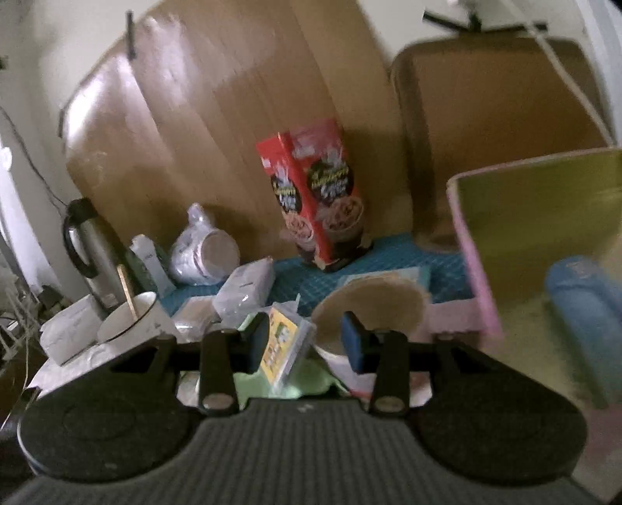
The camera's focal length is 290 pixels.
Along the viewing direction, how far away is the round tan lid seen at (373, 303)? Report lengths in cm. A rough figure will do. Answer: approximately 19 centimeters
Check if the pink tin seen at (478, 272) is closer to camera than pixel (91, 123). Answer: yes
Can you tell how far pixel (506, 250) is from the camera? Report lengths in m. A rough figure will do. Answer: approximately 0.26 meters
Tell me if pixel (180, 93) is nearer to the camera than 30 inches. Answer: yes
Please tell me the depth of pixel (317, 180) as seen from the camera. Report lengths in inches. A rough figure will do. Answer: approximately 13 inches
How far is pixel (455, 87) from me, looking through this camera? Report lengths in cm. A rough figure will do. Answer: approximately 30 centimeters
